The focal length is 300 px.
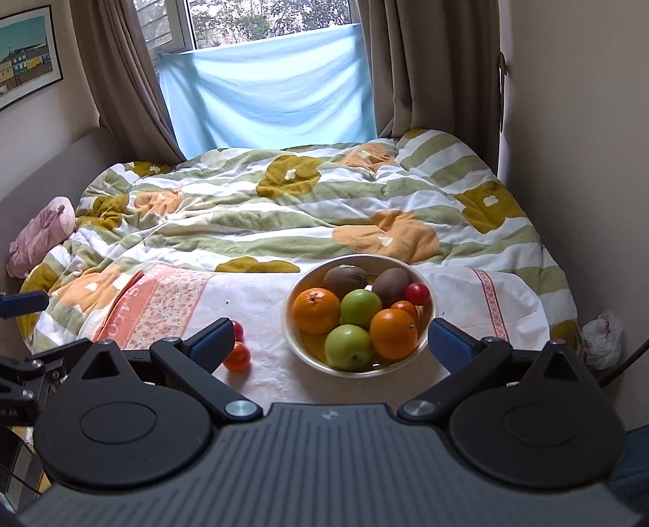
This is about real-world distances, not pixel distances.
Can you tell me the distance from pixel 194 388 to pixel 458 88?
1449mm

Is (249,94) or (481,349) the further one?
(249,94)

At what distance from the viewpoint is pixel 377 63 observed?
1.093 meters

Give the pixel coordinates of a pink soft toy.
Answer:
[41, 235]

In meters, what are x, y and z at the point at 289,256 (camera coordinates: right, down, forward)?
(-0.102, 0.020, 0.801)

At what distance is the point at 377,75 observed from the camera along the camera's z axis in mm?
1139

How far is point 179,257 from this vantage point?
89.0 centimetres

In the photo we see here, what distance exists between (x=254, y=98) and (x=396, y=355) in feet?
5.018

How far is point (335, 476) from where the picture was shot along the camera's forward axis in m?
0.037

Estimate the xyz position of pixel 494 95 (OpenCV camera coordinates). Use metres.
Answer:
(0.750, -0.693, 1.091)

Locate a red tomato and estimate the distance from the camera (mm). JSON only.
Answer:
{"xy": [418, 293], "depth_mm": 367}

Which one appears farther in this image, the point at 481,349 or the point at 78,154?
the point at 78,154

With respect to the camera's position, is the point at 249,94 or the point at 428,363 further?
the point at 249,94

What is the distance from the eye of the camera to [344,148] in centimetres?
130.8

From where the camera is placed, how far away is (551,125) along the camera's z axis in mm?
790

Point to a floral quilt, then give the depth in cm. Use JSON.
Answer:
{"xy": [284, 203], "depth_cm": 99.8}

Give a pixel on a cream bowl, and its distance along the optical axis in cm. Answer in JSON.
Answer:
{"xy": [289, 324], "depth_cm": 37.6}

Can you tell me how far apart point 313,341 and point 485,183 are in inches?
32.74

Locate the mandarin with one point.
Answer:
(237,356)

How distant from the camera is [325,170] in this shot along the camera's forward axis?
1.020 m

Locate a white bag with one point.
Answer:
(604, 333)

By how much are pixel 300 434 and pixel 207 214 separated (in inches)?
40.77

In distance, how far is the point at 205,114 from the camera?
1500 millimetres
